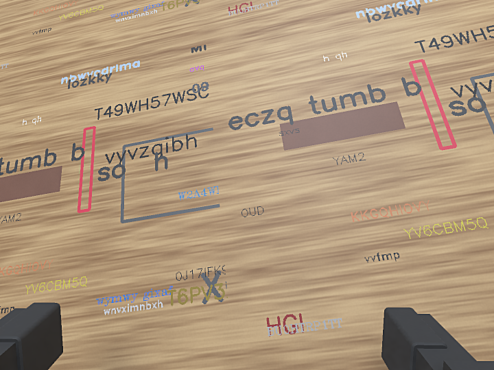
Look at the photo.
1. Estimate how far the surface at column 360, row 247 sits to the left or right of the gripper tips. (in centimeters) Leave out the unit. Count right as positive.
6.0
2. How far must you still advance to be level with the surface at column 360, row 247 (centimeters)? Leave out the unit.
4.7
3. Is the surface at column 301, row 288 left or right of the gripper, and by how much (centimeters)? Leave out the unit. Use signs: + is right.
3.3
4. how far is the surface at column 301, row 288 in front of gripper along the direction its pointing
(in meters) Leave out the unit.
0.042
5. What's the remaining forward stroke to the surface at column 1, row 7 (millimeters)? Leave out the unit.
177
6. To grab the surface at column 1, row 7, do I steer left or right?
left
